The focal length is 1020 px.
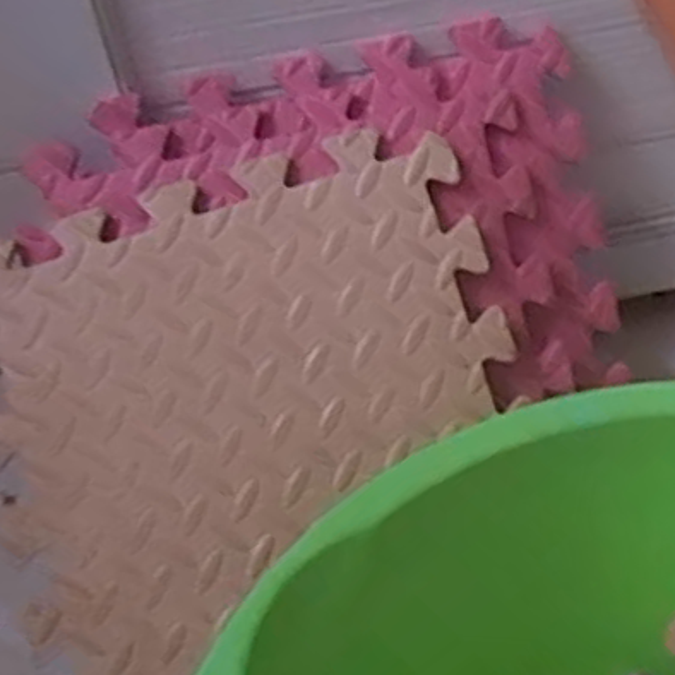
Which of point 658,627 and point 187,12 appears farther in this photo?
point 187,12

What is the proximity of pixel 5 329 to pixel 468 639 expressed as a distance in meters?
0.31

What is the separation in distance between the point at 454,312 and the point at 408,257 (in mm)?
42

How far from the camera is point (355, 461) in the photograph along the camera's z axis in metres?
0.58

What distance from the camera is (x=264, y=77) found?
0.62 m

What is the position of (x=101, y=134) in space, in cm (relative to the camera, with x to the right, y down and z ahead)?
(-13.7, -11.8, 60.2)

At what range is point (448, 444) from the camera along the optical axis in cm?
41.0

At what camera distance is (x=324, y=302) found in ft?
1.92

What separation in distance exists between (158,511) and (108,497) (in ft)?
0.09

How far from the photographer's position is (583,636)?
47.6cm

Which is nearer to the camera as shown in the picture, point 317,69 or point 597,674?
point 597,674

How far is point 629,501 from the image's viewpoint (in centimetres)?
43.7

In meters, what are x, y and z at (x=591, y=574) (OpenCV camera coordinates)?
(0.115, 0.107, 0.459)

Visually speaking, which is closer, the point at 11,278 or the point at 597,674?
the point at 597,674

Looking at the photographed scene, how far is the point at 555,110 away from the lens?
0.62m

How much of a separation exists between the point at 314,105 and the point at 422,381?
0.17m

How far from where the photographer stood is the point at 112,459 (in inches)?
22.68

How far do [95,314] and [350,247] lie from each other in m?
0.15

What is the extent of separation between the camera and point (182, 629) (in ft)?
1.84

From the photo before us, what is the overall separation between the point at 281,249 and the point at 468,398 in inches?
5.41

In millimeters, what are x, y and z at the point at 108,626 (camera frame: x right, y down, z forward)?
(-123, 155, 561)
